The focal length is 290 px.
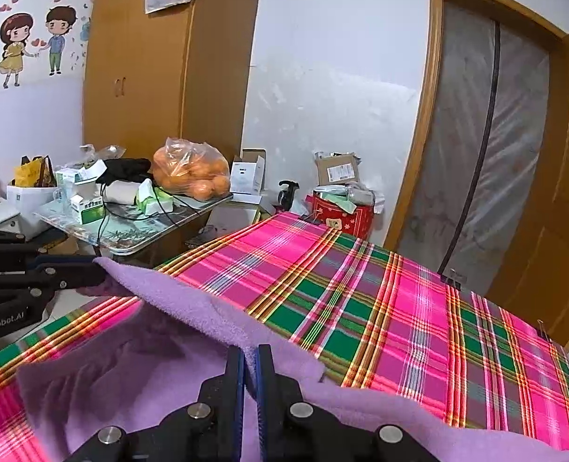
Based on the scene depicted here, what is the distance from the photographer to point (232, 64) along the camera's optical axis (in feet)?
4.398

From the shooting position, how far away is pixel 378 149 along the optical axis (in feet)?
4.663

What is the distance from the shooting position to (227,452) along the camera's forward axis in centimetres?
5.5

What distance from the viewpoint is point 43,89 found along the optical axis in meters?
1.042

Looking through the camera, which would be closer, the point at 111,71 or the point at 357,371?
the point at 357,371

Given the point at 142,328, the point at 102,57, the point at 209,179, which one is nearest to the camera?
the point at 142,328

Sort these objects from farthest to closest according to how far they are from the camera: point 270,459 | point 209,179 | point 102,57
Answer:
point 102,57, point 209,179, point 270,459

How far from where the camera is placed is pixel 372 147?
143.2cm

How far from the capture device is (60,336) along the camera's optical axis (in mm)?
235

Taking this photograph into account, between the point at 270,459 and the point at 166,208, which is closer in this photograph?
the point at 270,459

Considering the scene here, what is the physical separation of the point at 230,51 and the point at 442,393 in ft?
5.230

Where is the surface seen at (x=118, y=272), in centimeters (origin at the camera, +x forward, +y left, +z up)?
(16.3, 10.7, -2.4)

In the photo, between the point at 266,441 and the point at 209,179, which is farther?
the point at 209,179

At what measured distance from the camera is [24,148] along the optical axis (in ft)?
3.441

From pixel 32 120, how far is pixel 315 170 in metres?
1.639

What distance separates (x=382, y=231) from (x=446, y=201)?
0.516 metres

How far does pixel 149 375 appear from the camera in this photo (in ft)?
0.677

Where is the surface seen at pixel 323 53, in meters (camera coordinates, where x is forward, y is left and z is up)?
(1.345, -0.236, 0.971)

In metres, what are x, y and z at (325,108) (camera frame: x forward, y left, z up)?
(1.456, -0.234, 0.668)

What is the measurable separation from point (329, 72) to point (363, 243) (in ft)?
3.883

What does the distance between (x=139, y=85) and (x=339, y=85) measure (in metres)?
0.996

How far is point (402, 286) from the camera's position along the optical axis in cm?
46.4

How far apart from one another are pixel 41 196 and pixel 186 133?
2.565 feet
